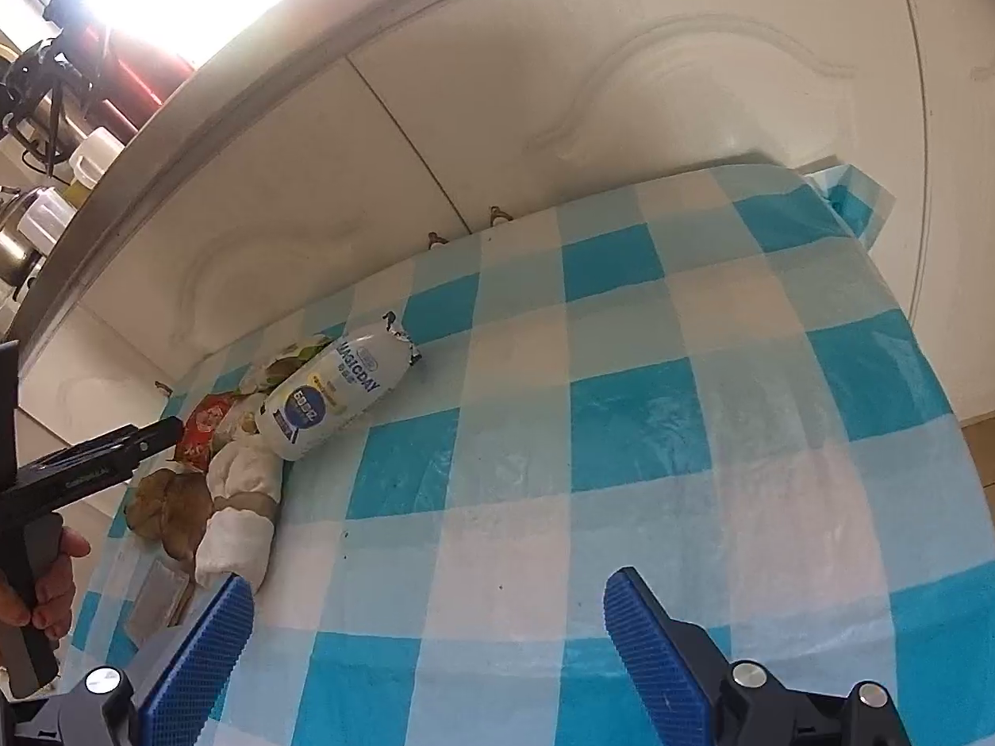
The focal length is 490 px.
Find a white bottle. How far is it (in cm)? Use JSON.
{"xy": [361, 365], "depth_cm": 24.7}
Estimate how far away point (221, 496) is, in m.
0.252
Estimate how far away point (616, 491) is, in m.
0.172
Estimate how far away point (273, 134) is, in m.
0.284
